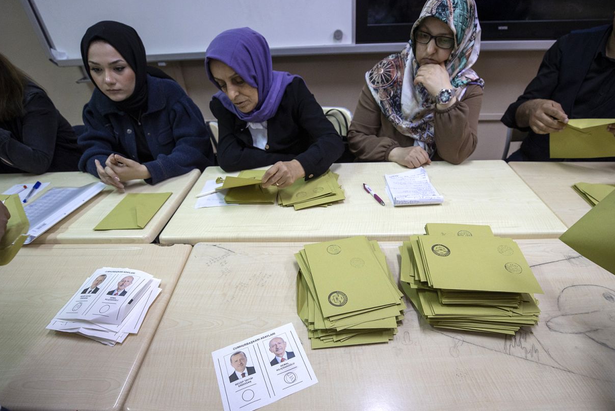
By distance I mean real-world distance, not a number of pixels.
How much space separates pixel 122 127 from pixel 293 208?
1.07m

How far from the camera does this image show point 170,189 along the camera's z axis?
1333 mm

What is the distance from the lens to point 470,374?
62 cm

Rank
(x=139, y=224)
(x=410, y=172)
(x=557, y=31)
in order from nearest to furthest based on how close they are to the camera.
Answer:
1. (x=139, y=224)
2. (x=410, y=172)
3. (x=557, y=31)

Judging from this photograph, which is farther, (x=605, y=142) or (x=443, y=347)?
(x=605, y=142)

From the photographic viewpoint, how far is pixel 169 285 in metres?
0.87

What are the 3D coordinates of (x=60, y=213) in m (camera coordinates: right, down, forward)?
(-0.94, 0.03, 1.19)

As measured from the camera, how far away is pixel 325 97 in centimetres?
259

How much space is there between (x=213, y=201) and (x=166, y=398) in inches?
28.4

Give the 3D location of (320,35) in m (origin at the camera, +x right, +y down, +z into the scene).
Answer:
(0.09, -1.22, 2.19)

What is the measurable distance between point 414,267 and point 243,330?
46 centimetres

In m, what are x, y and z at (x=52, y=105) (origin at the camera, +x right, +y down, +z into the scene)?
(-1.37, -0.54, 1.67)

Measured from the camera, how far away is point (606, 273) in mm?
819

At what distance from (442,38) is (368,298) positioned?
1176 millimetres

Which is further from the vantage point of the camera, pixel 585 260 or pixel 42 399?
pixel 585 260

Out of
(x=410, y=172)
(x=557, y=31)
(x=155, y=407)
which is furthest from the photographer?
(x=557, y=31)

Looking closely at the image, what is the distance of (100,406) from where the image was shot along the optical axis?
619 mm

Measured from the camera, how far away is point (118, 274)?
880 mm

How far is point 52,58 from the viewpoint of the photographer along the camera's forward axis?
2.39 metres

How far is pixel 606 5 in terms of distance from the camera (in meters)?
1.96

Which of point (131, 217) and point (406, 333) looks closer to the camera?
point (406, 333)

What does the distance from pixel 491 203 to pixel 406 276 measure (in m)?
0.54

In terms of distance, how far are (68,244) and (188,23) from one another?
1.84 meters
